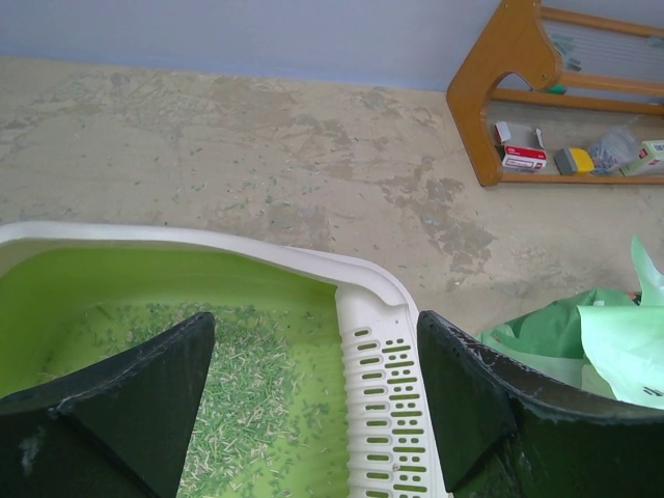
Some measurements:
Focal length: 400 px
Which of these two is further from the camera: the point at (357, 359), the point at (323, 121)? Answer in JSON.
Answer:
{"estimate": "point at (323, 121)"}
Which of these two is further from the camera: the point at (85, 65), the point at (385, 365)? Answer in JSON.
Answer:
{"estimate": "point at (85, 65)"}
Which of these two is further from the camera: the point at (418, 448), the point at (548, 85)? Answer in JSON.
Answer:
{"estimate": "point at (548, 85)"}
how far is it the point at (548, 85) to the point at (357, 359)
Measure in cm. No need to be exact. Answer in JSON.
Answer:
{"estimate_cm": 38}
How far do you reckon the point at (385, 365) is from the point at (323, 121), in cm? No need to be exact. Answer in JSON.
Answer:
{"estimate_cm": 36}
Any idea how far the point at (566, 389) is from the point at (85, 65), in cm? No need to be exact. Answer in JSON.
Answer:
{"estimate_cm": 62}
